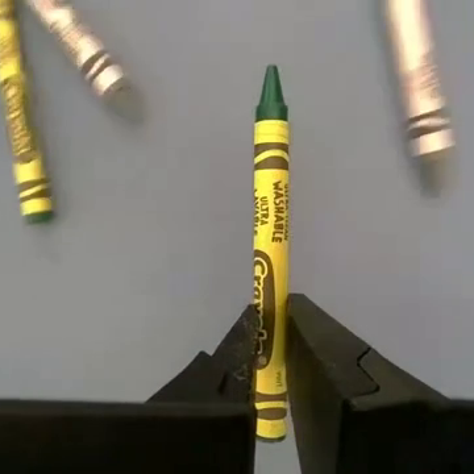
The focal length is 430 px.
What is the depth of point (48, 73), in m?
0.15
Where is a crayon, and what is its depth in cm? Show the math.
Location: (271, 111)
Opposite edges: (271, 65), (271, 440)
Apparent size = 440 - 65 = 375 px
Physical size ≈ 8.8 cm
Distance from the camera = focal length × physical size / apparent size = 430 × 8.8 / 375 = 10.1 cm
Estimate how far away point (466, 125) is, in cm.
13.3
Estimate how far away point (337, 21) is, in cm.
13.7
